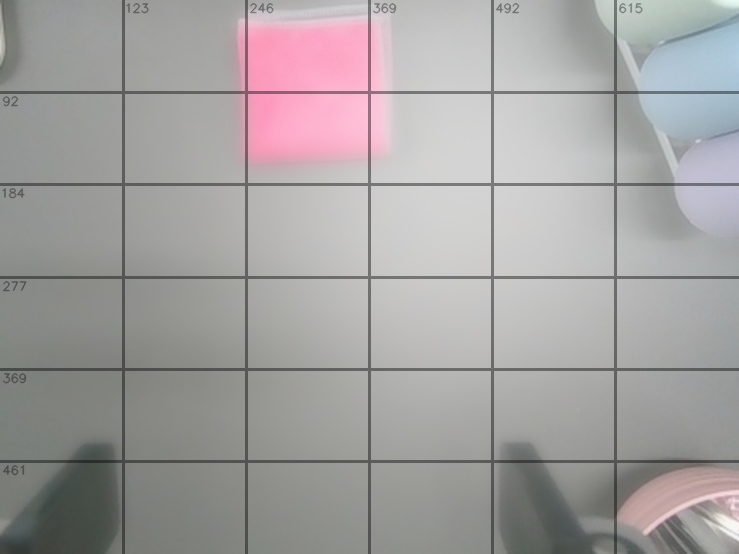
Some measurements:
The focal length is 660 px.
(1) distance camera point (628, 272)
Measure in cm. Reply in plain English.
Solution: The range from the camera to point (628, 272) is 57.5 cm.
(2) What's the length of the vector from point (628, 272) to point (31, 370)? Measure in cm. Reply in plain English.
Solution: The straight-line distance between point (628, 272) and point (31, 370) is 54.6 cm.
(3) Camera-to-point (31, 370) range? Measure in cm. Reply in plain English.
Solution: From the lens, point (31, 370) is about 59.7 cm away.
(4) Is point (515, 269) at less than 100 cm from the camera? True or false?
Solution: true
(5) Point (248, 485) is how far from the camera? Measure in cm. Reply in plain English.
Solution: Point (248, 485) appears at a camera distance of 62.8 cm.
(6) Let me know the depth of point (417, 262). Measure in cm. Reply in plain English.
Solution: Measured from the camera, point (417, 262) is 57.1 cm away.
